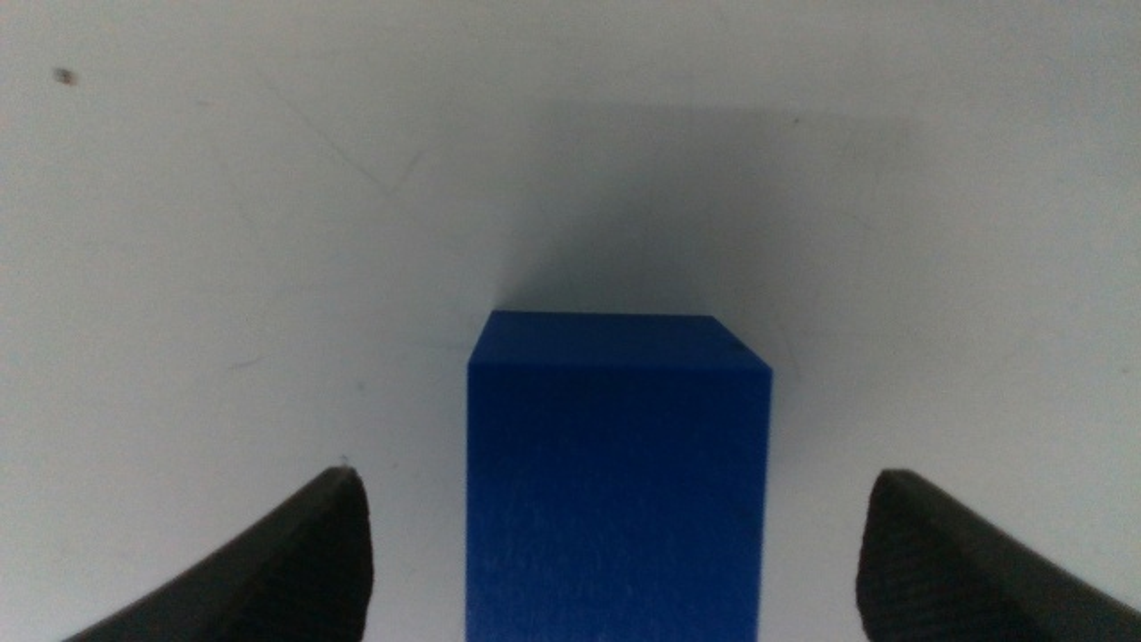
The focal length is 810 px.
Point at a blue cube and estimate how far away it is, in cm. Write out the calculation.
Pixel: (619, 398)
Edges: (467, 477), (763, 477)
Apparent span = 763 - 467 = 296 px
True span: about 5.3 cm
Depth = focal length * true span / apparent span = 810 * 5.3 / 296 = 14.5 cm
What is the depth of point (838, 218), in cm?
17.9
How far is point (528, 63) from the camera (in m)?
0.171
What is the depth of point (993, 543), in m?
0.094
